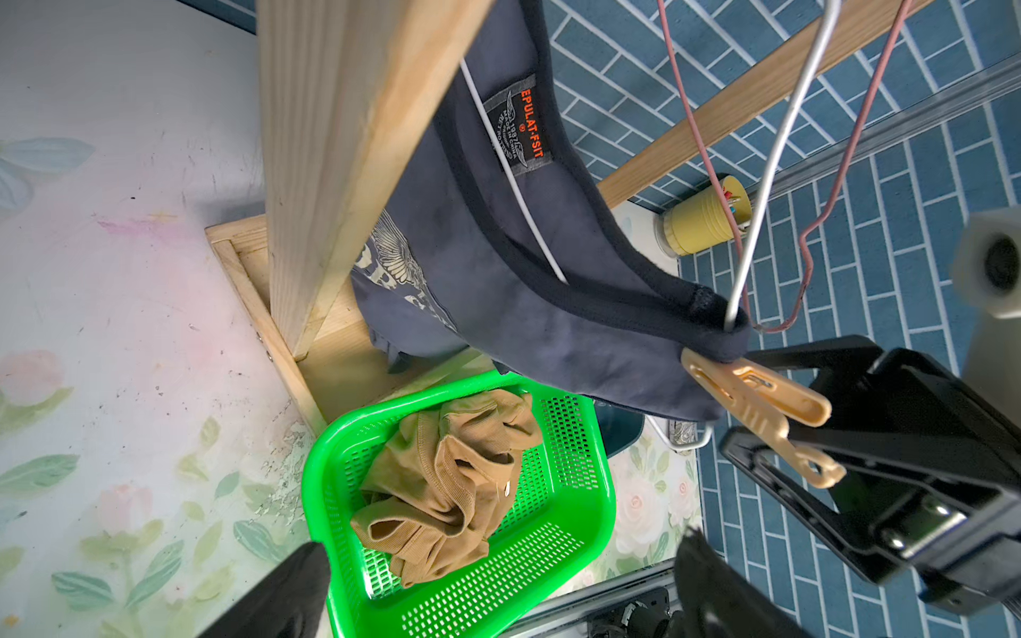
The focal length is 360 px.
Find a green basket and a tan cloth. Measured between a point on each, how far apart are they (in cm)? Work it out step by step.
Green basket: pixel (551, 537), depth ≈ 51.0 cm
Tan cloth: pixel (441, 481), depth ≈ 38.2 cm
Offset across the image ≈ 18.2 cm
Depth offset = 51.0 − 38.2 = 12.8 cm
Distance = √(offset across the image² + depth offset²) = √(18.2² + 12.8²) = 22.3 cm
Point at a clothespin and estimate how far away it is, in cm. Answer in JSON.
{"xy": [756, 393], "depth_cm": 16.8}
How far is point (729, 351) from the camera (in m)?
0.169
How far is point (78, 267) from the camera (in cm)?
34.0
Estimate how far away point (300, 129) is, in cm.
10.6
